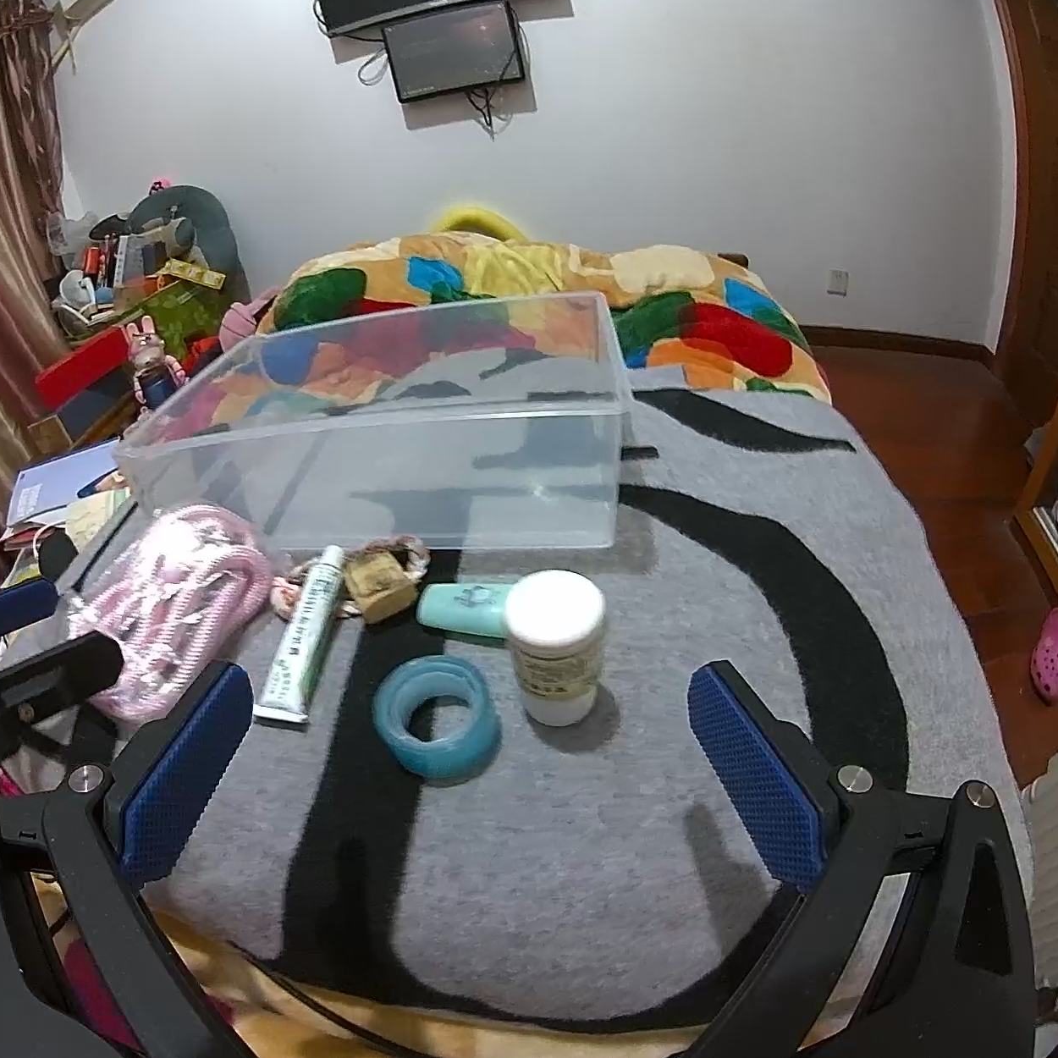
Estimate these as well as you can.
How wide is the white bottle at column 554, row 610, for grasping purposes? 1 in.
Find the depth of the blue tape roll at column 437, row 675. 7 in.
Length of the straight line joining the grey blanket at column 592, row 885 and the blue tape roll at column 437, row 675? 3 in.
